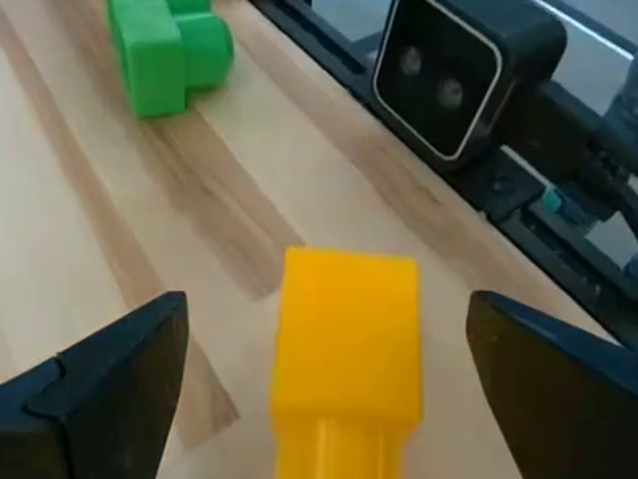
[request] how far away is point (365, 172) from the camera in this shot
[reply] Somewhere near 179 mm.
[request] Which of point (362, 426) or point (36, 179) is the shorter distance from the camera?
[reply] Point (362, 426) is nearer the lens.
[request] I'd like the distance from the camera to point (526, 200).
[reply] Around 173 mm.
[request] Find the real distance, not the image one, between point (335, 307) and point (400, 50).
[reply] Looks like 93 mm.
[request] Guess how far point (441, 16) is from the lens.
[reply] Maybe 148 mm.
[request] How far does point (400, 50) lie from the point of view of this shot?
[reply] Roughly 165 mm.
